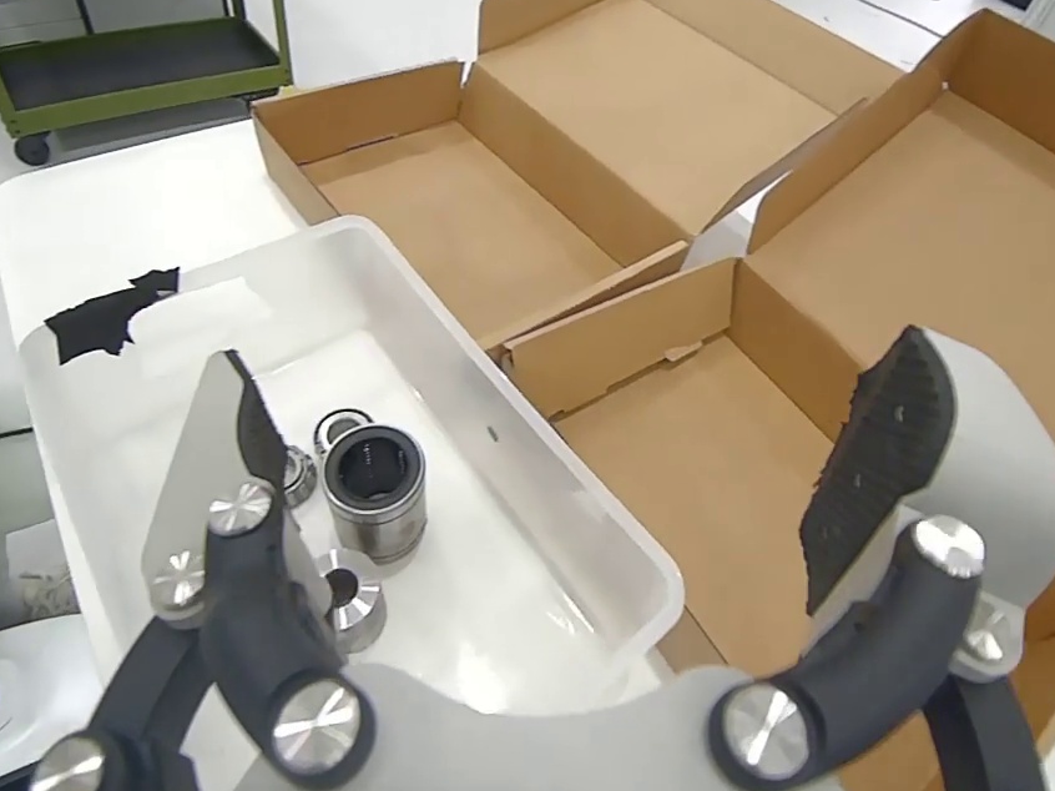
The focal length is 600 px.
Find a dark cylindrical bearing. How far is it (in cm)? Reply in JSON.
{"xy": [374, 474], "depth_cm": 32.5}
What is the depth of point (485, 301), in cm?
47.1
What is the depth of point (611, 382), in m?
0.424
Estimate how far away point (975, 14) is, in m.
0.390
